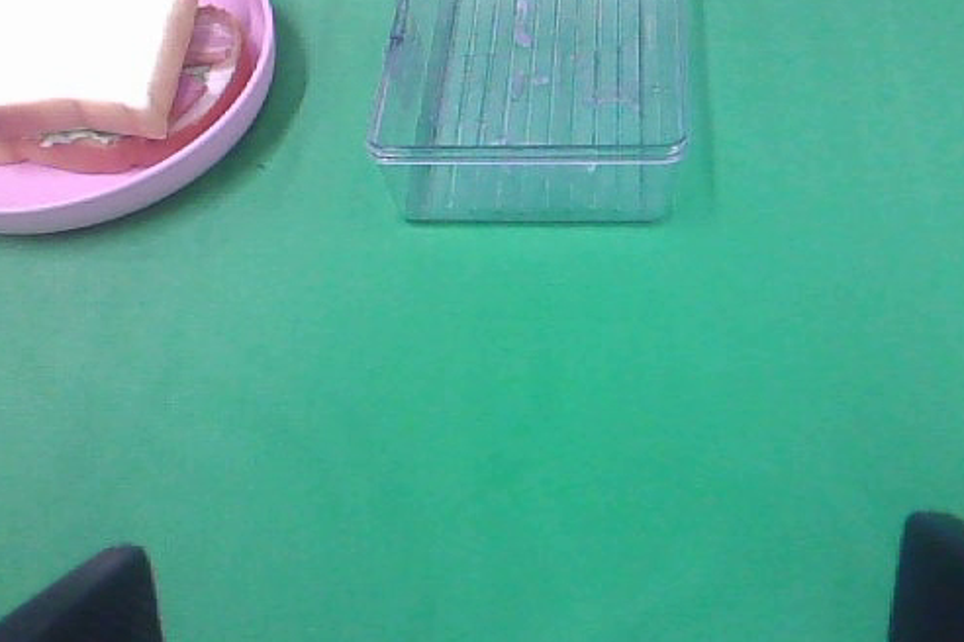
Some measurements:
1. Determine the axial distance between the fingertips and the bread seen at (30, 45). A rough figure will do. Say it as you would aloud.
three hundred ninety millimetres
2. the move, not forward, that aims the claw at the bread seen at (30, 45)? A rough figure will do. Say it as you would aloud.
left by two hundred seventeen millimetres, up by thirty-seven millimetres
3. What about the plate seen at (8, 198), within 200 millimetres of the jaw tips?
no
